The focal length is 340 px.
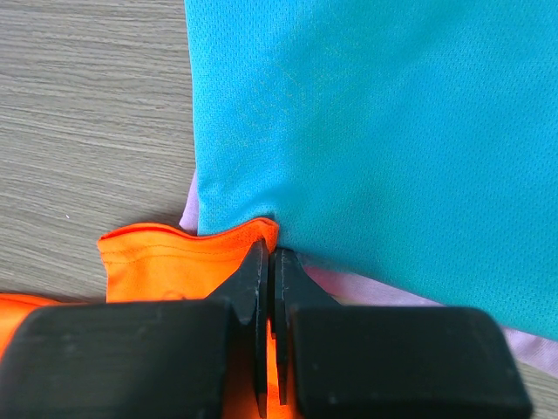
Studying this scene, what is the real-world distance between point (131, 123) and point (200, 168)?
0.279ft

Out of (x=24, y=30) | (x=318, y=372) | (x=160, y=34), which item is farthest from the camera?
(x=24, y=30)

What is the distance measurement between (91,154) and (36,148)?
44mm

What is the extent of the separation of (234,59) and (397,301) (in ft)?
0.44

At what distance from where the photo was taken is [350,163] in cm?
14.6

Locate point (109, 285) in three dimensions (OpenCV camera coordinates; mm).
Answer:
(-101, 45, 201)

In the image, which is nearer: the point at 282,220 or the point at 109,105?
the point at 282,220

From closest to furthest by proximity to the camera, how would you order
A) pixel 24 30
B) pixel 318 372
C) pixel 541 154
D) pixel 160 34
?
pixel 318 372 < pixel 541 154 < pixel 160 34 < pixel 24 30

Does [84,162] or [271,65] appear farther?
[84,162]

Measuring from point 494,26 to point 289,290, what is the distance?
0.13 metres

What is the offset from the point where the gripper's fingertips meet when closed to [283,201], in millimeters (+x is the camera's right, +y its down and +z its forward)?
(4, -21, 2)

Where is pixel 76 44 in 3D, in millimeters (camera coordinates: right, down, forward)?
(-125, -101, 207)

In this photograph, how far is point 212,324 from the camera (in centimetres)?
3.6

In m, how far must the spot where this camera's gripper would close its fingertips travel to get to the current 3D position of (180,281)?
0.06

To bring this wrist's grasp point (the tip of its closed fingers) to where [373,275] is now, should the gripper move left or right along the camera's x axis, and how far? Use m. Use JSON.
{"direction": "right", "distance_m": 0.043}

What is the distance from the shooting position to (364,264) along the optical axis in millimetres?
148

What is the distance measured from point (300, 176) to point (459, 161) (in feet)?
0.21

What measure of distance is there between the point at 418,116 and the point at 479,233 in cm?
5.3

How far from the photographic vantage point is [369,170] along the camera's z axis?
145mm

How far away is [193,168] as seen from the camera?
203 millimetres

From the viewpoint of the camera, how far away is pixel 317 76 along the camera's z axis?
0.455 ft

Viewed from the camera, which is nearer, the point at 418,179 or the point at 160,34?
the point at 418,179

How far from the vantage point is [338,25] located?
5.13 inches

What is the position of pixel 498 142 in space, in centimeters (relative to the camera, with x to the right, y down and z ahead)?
(8.5, -2.6, 13.2)

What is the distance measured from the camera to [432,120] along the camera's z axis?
0.453 feet

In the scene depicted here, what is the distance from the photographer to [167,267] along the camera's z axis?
18.4cm

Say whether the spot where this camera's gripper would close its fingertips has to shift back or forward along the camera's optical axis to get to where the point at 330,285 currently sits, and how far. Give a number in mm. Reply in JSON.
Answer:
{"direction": "forward", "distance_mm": 25}
